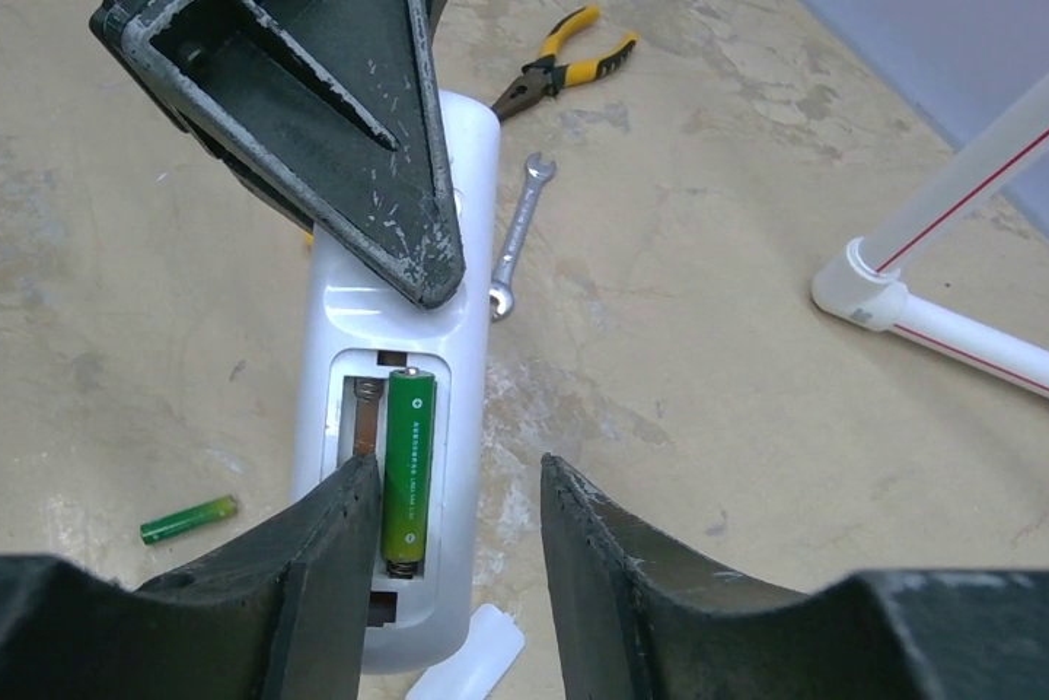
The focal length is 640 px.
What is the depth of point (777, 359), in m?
0.388
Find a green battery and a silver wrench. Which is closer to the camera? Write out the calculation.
Green battery: pixel (413, 382), depth: about 14.1 cm
Silver wrench: pixel (541, 171), depth: about 43.1 cm
Depths: 14.1 < 43.1
Closer: green battery
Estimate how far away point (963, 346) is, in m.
0.384
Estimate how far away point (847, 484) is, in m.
0.355
